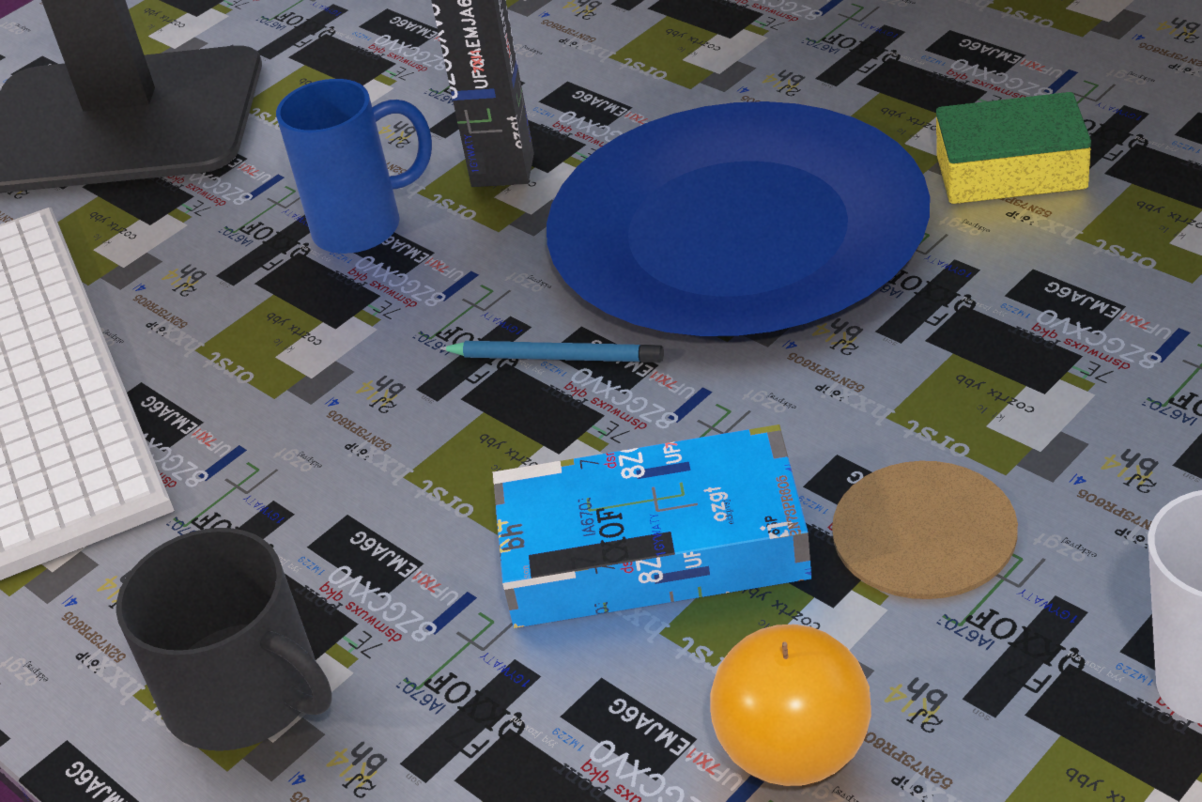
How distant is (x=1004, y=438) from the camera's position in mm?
1116

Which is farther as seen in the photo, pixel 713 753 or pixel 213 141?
pixel 213 141

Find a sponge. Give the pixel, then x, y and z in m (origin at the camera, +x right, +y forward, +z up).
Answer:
[1012,147], at (0.277, 1.258, 0.170)

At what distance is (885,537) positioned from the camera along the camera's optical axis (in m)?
1.064

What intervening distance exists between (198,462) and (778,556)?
0.390 meters

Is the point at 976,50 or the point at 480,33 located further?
the point at 976,50

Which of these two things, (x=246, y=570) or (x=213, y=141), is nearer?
(x=246, y=570)

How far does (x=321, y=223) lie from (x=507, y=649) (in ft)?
1.345

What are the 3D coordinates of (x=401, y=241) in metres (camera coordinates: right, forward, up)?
(-0.143, 1.337, 0.114)

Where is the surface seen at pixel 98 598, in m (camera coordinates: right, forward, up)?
(-0.300, 1.114, -0.118)

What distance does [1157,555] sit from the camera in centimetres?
89.5

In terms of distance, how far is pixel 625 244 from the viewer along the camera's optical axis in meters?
1.294

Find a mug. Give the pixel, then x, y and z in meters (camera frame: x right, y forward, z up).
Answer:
[346, 161], at (-0.175, 1.285, 0.164)

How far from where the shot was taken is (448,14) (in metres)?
1.276

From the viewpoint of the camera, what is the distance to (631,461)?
1.085 metres

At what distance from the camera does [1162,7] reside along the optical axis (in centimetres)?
143.3

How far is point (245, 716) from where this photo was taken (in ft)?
3.287

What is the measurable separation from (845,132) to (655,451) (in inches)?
14.35

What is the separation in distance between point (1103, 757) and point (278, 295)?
25.78 inches
